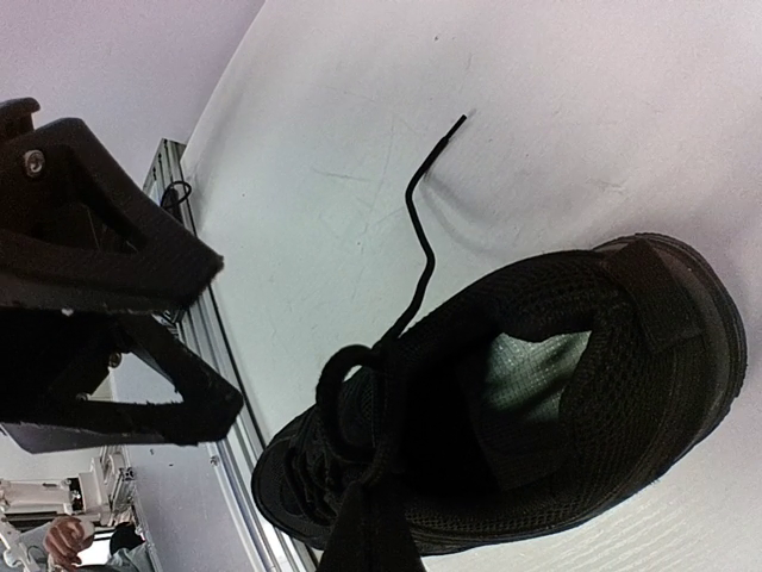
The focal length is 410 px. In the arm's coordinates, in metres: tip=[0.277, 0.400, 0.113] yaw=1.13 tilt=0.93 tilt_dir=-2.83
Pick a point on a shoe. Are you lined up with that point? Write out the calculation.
Shoe: pixel (549, 392)
Going straight down, the gripper lands at: (496, 444)
Offset right in the picture ≈ 0.021 m
Offset up in the picture ≈ 0.020 m
Picture right, in the arm's axes = (cos(yaw), sin(yaw)) = (cos(1.13), sin(1.13)) = (0.427, 0.904)
Picture up, in the arm's axes = (-sin(yaw), cos(yaw)) = (-0.904, 0.427)
Move = offset right × picture right + offset up × picture up = 0.021 × (0.427, 0.904) + 0.020 × (-0.904, 0.427) = (-0.009, 0.028) m
Target = tip + move = (0.277, 0.400) + (-0.009, 0.028) = (0.268, 0.428) m
Distance to move = √((-0.009)² + 0.028²) = 0.029 m
Lined up (within 0.02 m)? 0.029 ≥ 0.02, so no
